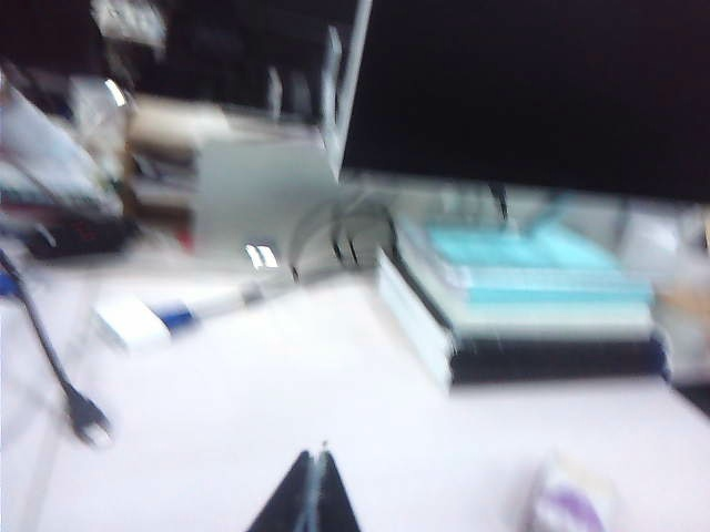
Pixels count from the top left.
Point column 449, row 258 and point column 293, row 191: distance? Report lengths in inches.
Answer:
8.6 in.
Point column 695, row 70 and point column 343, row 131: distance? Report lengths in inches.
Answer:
15.6 in.
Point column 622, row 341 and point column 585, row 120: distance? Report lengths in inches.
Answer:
9.6 in.
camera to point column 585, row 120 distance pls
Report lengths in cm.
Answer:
52.6 cm.
